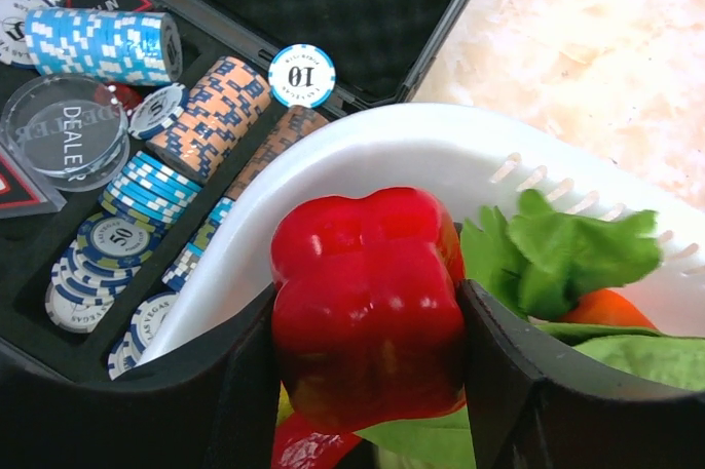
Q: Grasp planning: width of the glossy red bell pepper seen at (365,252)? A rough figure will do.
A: Around 2 in, I'd say.
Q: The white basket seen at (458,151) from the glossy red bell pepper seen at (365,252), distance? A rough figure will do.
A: Just about 3 in.
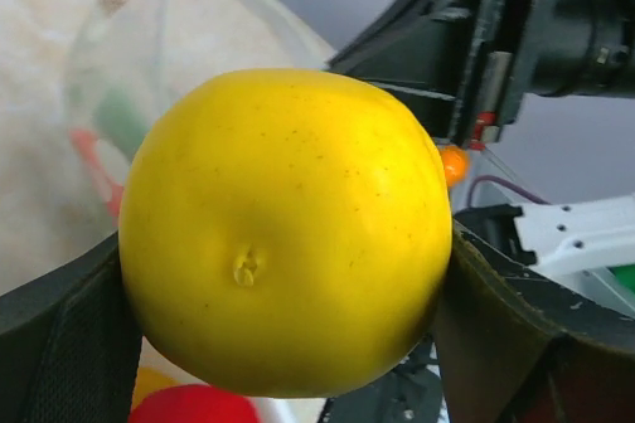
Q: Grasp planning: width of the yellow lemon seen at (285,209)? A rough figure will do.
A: Around 3 in, I'd say.
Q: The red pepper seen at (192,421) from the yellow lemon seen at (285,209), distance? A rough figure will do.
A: Just about 8 in.
